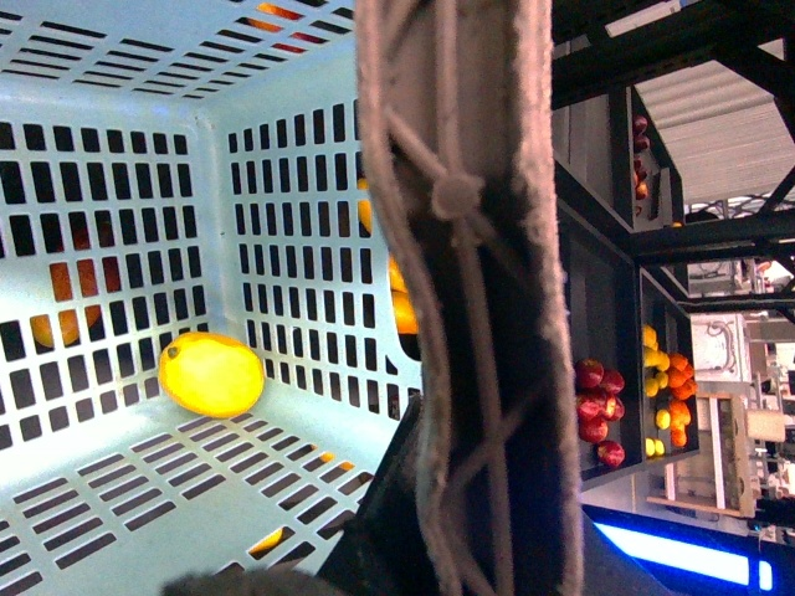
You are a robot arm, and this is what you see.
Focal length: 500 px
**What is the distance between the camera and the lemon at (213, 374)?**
31.6 cm

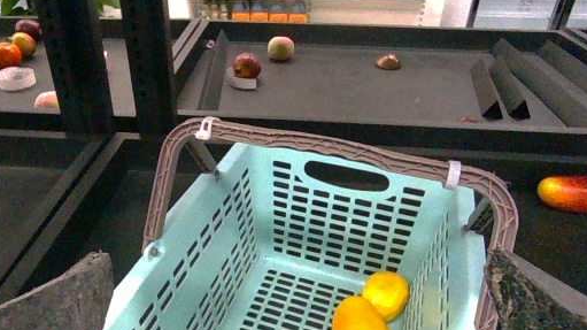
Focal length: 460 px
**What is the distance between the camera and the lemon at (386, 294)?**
56.7 cm

